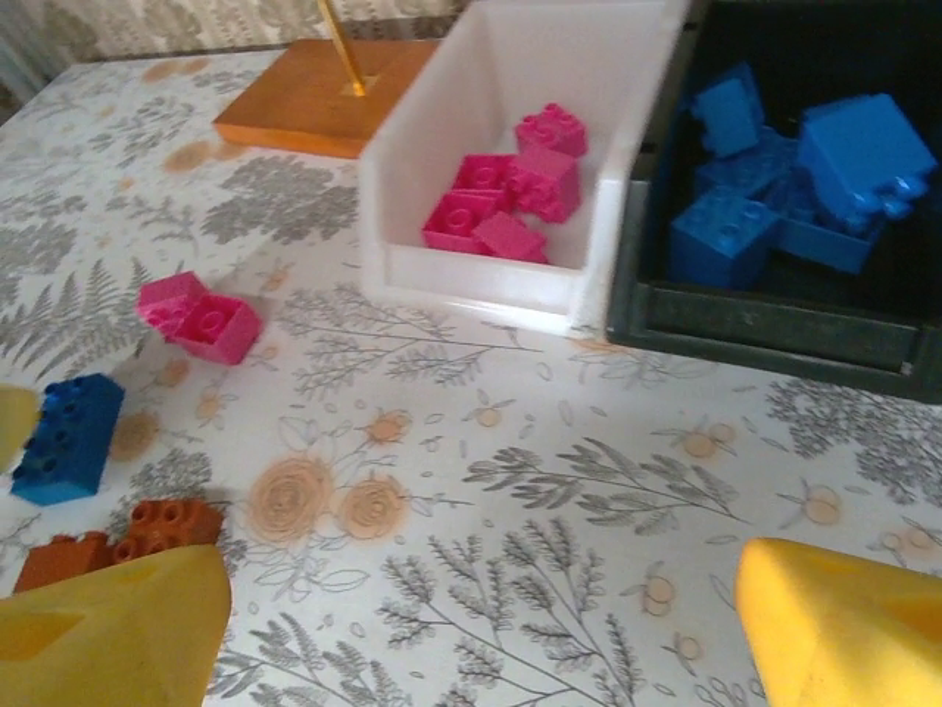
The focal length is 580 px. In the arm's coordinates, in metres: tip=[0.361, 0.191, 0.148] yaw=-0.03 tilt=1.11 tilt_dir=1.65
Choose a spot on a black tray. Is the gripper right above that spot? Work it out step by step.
Black tray: pixel (766, 332)
Where the gripper would land: (565, 687)
Offset right in the picture: about 0.091 m
Offset up in the picture: about 0.107 m
Picture right, in the arm's axes = (cos(yaw), sin(yaw)) = (cos(-0.03), sin(-0.03)) = (1.000, -0.030)
Picture up, in the arm's axes = (-sin(yaw), cos(yaw)) = (0.030, 1.000)
Move = offset right * picture right + offset up * picture up = 0.091 * (1.000, -0.030) + 0.107 * (0.030, 1.000) = (0.094, 0.104) m
Target = tip + move = (0.361, 0.191) + (0.094, 0.104) = (0.455, 0.295) m
Length of the move = sqrt(0.094^2 + 0.104^2) = 0.140 m
Lined up (within 0.02 m)? 0.140 >= 0.02, so no
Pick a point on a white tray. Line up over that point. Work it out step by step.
White tray: pixel (486, 287)
Where the gripper would land: (565, 687)
Offset right in the picture: about -0.015 m
Offset up in the picture: about 0.151 m
Picture right, in the arm's axes = (cos(yaw), sin(yaw)) = (cos(-0.03), sin(-0.03)) = (1.000, -0.030)
Picture up, in the arm's axes = (-sin(yaw), cos(yaw)) = (0.030, 1.000)
Move = offset right * picture right + offset up * picture up = -0.015 * (1.000, -0.030) + 0.151 * (0.030, 1.000) = (-0.010, 0.151) m
Target = tip + move = (0.361, 0.191) + (-0.010, 0.151) = (0.351, 0.342) m
Length of the move = sqrt((-0.010)^2 + 0.151^2) = 0.151 m
Lined up before moving (within 0.02 m)? 0.151 >= 0.02, so no
